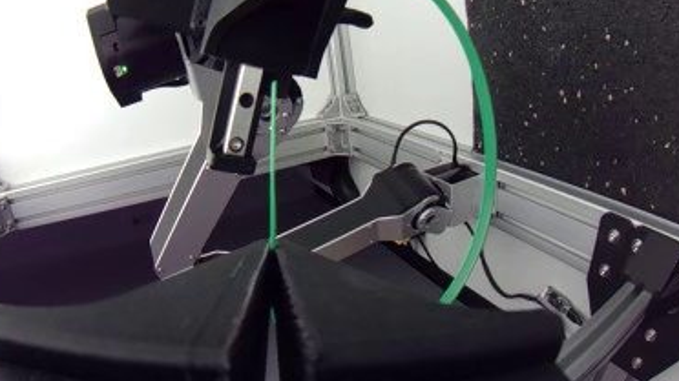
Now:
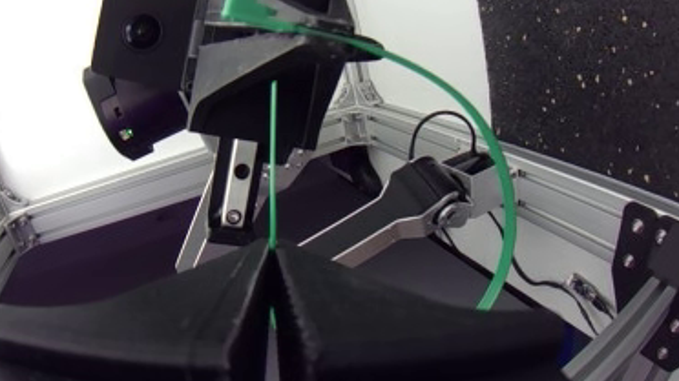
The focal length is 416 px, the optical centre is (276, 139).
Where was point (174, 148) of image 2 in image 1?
[150, 147]
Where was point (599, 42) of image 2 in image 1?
[582, 59]
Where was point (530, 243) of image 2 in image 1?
[506, 255]
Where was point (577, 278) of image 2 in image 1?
[552, 290]
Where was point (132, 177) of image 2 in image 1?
[109, 171]
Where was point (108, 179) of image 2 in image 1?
[87, 171]
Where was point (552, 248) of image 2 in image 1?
[527, 260]
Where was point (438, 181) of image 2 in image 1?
[419, 186]
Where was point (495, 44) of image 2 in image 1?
[481, 60]
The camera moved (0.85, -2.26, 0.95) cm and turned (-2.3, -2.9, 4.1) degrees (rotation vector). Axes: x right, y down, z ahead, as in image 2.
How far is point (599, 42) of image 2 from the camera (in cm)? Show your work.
Match in image 1: (582, 59)
Lens distortion: too large to triangulate
Depth ≈ 29.1 cm
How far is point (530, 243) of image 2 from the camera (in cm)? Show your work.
Match in image 1: (506, 255)
Lens distortion: too large to triangulate
Depth ≈ 47.0 cm
